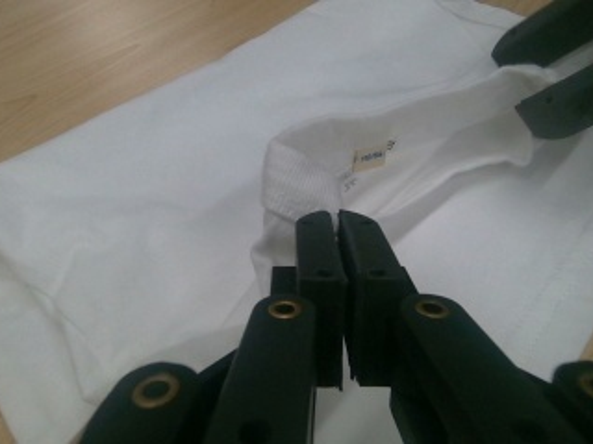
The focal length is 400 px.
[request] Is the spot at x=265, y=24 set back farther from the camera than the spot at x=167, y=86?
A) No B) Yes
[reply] B) Yes
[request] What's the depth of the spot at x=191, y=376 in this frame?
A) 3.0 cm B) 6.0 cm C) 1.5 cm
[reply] B) 6.0 cm
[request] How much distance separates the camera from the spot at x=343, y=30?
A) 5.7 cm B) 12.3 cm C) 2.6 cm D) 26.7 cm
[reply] D) 26.7 cm
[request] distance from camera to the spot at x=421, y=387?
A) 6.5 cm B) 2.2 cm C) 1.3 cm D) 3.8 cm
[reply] A) 6.5 cm
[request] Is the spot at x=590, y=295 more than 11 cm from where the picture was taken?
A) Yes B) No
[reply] A) Yes
